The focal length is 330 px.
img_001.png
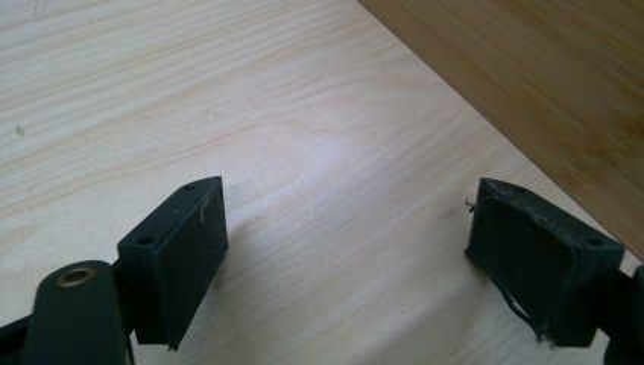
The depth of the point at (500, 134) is 0.121 meters.
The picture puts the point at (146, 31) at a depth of 0.151 meters.
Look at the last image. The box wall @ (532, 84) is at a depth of 0.102 meters.
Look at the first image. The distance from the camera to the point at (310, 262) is 0.099 meters.
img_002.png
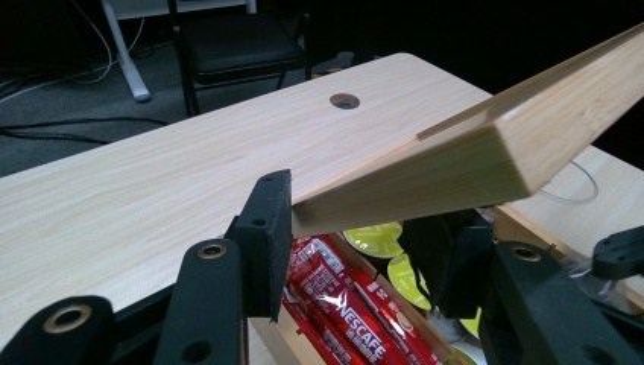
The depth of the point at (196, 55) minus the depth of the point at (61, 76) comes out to -0.626 meters.
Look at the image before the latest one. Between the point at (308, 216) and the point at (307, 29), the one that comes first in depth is the point at (308, 216).
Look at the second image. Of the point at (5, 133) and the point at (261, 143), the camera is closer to the point at (261, 143).
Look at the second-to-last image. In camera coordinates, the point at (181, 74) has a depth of 0.137 meters.
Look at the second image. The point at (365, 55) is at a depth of 1.673 meters.
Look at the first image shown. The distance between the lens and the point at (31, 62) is 0.141 meters.
